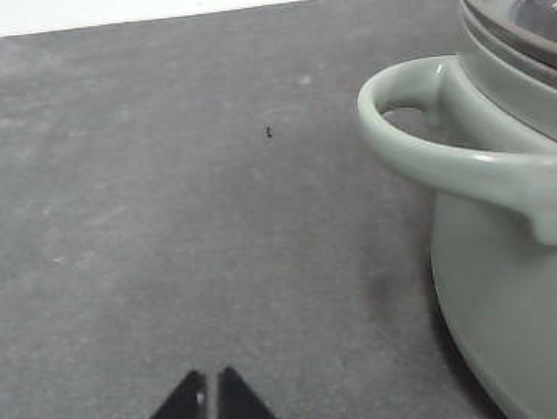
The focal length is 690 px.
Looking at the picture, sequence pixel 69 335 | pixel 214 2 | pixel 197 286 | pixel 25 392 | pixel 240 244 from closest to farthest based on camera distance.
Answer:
pixel 25 392
pixel 69 335
pixel 197 286
pixel 240 244
pixel 214 2

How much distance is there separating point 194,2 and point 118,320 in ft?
1.565

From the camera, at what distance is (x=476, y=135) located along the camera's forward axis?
7.89 inches

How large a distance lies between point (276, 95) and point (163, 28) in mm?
240

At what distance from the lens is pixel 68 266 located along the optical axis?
0.371m

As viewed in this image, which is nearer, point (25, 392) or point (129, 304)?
point (25, 392)

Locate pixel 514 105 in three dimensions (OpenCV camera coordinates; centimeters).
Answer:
(6.1, -2.7, 18.7)

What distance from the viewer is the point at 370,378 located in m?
0.285

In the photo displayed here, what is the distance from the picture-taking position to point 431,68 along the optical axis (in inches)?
8.89

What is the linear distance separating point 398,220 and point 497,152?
0.677 feet

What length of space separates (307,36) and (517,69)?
0.478 meters

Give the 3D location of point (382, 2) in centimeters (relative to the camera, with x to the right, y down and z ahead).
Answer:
(10.1, -20.3, 70.1)

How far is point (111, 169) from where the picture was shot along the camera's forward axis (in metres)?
0.461

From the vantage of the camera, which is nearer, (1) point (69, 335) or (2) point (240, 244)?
(1) point (69, 335)

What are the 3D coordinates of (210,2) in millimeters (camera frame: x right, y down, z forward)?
(-70, -215, 724)

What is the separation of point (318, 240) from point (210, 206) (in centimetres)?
7.5

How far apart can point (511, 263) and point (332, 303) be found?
0.133 meters

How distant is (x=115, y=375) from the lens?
0.299 meters

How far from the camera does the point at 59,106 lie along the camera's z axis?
0.568 m

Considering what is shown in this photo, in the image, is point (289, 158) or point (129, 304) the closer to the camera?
point (129, 304)

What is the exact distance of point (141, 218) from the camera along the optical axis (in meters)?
0.405

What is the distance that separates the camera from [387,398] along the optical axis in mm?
276

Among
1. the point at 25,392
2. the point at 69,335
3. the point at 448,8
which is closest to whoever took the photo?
the point at 25,392
